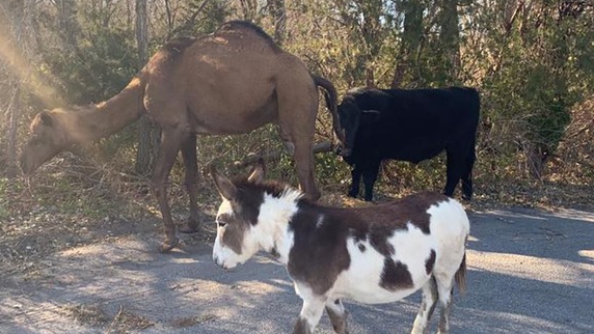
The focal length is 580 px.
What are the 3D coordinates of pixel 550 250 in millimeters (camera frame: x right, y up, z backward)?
(3026, -997, -6951)

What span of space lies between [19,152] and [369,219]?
6.07 metres

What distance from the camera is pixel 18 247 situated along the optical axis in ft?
21.2

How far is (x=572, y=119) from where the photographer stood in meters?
11.4

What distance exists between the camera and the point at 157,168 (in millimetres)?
6819

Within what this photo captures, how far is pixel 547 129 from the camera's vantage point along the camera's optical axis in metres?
11.0

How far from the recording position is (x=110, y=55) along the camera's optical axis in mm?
8935

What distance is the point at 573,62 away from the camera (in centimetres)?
1032

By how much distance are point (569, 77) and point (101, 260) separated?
28.3 feet

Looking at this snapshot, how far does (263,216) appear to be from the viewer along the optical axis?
3.88 meters

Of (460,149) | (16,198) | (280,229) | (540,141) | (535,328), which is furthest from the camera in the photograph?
(540,141)

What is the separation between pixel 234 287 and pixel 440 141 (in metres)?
4.78

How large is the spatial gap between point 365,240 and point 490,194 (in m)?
7.05

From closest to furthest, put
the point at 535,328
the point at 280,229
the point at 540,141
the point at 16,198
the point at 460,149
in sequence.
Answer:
the point at 280,229 → the point at 535,328 → the point at 16,198 → the point at 460,149 → the point at 540,141

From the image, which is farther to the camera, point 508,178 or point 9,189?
point 508,178

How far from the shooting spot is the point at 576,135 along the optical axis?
11440 millimetres

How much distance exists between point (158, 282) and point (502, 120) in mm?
7413

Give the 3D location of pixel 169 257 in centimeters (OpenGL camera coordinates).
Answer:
(-141, -101, -647)

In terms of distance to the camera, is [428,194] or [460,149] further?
[460,149]

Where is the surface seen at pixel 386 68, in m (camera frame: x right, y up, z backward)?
(1.58, 1.72, -10.27)

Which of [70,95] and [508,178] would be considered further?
[508,178]

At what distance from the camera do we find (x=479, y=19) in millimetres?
10066

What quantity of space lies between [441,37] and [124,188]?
19.1 ft
